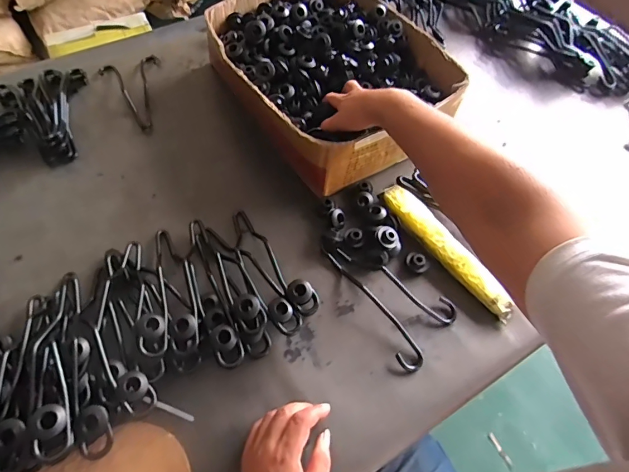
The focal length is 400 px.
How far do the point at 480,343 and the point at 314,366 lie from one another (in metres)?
0.23

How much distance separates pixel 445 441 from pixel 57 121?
4.247 feet

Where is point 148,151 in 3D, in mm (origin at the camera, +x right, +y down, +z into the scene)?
(-298, -152, 686)

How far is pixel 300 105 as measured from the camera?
0.66 metres

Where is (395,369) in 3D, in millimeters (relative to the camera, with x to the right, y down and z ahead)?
(102, 172, 559)

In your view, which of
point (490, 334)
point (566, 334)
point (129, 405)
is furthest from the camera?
point (490, 334)

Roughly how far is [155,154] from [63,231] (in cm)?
19.8

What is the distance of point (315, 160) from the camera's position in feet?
1.98

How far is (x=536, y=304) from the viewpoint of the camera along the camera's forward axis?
330 millimetres

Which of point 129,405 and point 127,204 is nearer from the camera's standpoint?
point 129,405

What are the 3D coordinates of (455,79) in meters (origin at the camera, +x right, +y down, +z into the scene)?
(0.232, -0.264, 0.679)

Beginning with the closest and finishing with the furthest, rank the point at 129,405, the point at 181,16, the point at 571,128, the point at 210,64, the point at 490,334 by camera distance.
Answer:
1. the point at 129,405
2. the point at 490,334
3. the point at 210,64
4. the point at 571,128
5. the point at 181,16

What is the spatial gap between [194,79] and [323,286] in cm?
49.5

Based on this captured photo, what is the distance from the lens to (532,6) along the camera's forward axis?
3.076 feet

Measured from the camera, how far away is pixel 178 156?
27.31 inches

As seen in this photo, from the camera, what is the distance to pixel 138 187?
644 millimetres

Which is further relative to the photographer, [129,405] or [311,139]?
[311,139]

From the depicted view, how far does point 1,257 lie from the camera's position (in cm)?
55.5

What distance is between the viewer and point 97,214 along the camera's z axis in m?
0.61

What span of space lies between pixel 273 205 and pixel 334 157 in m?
0.14

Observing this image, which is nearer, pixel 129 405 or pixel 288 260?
pixel 129 405

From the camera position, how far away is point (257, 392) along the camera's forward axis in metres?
0.52

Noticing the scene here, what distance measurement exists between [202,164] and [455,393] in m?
0.52
